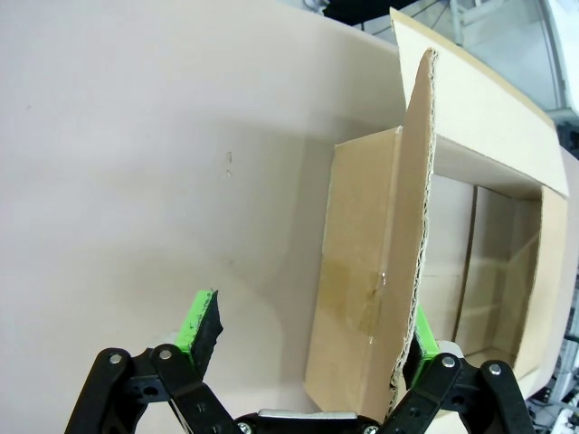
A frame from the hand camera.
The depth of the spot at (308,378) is 31.5 centimeters.
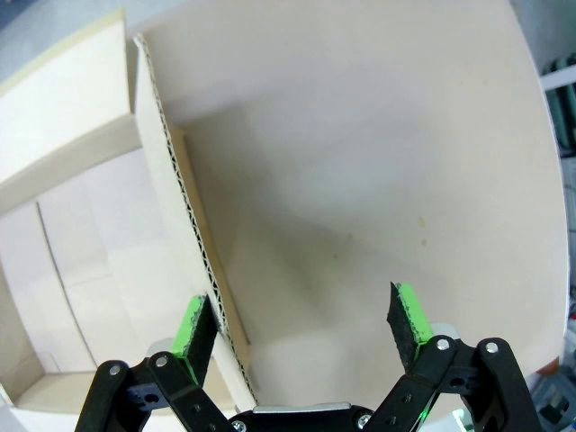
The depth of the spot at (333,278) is 33.9 centimeters.
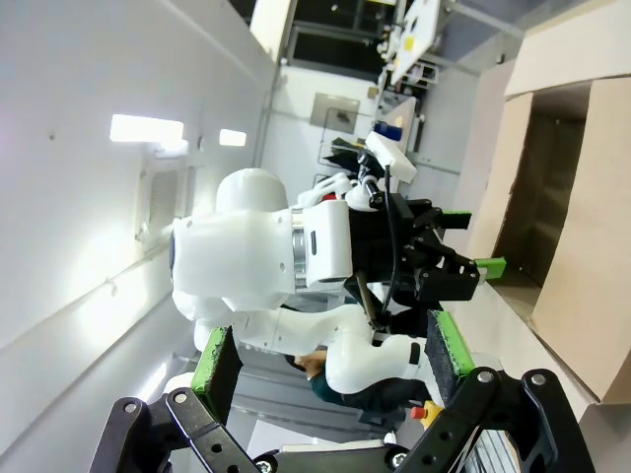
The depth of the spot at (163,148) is 286.8 centimeters.
